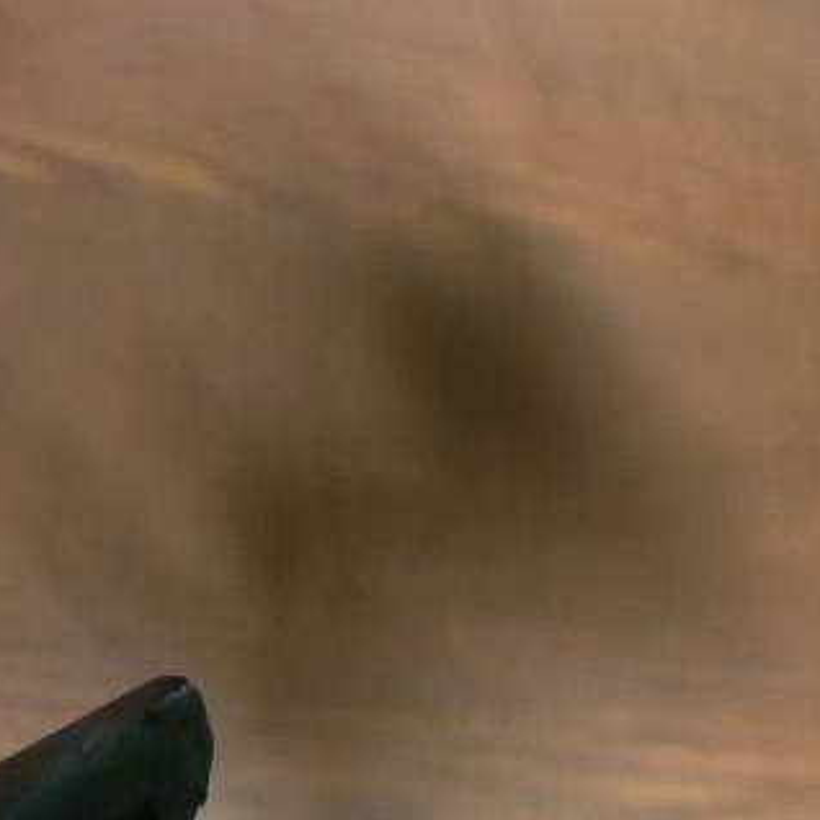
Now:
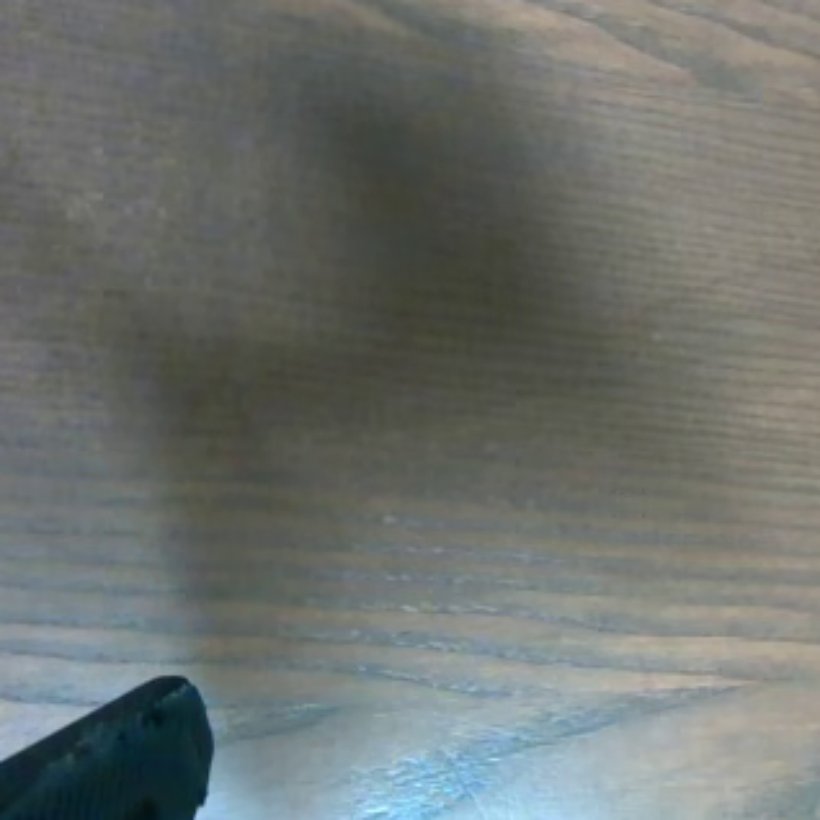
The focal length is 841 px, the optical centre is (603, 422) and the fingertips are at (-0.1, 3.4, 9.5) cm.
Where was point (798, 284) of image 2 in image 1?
[810, 436]
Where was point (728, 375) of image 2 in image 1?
[750, 514]
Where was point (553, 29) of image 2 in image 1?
[590, 229]
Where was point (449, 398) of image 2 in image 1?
[507, 535]
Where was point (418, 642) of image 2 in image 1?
[482, 750]
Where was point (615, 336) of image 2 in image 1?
[647, 481]
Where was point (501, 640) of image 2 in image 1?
[554, 750]
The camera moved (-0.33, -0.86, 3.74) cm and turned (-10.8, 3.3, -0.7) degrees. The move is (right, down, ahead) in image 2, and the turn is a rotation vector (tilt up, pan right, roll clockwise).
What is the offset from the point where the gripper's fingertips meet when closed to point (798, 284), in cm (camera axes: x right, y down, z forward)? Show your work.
In image 1: (810, 436)
Lens distortion: small
Corrected for the turn = (810, 436) rotated by (10.8, -3.3, 0.7) degrees = (763, 279)
Parallax in x = 763 - 798 = -35 px
Pixels from centre = 763 - 603 = 160 px
Depth = (focal length * move right - pixels from centre * move ahead) / parallax = (841 * (-0.33) - 160 * 3.74) / (-35) = (-277.53 - 598.4) / (-35) = -875.93 / (-35) = 25.0 cm
Right of the camera = (x - centre x) * depth / focal length = (798 - 603) * 25.0 / 841 = 5.8 cm
Down from the camera = (y - centre y) * depth / focal length = (284 - 422) * 25.0 / 841 = -4.1 cm
Offset = (right, down, depth) - fingertips = (5.8, -4.1, 25.0) - (-0.1, 3.4, 9.5) = (5.9, -7.5, 15.5) cm
Would the fingertips close on that exact spot? no
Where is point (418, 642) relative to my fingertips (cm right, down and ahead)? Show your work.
In image 1: (482, 750)
Lens distortion: small
Corrected for the turn = (482, 750) rotated by (10.8, -3.3, 0.7) degrees = (437, 578)
Parallax in y = 578 - 642 = -64 px
Pixels from centre = 578 - 422 = 156 px
Depth = (focal length * move down - pixels from centre * move ahead) / parallax = (841 * (-0.86) - 156 * 3.74) / (-64) = (-723.26 - 583.44) / (-64) = -1306.7 / (-64) = 20.4 cm
Right of the camera = (x - centre x) * depth / focal length = (418 - 603) * 20.4 / 841 = -4.5 cm
Down from the camera = (y - centre y) * depth / focal length = (642 - 422) * 20.4 / 841 = 5.3 cm
Offset = (right, down, depth) - fingertips = (-4.5, 5.3, 20.4) - (-0.1, 3.4, 9.5) = (-4.4, 1.9, 10.9) cm
Would the fingertips close on that exact spot? no
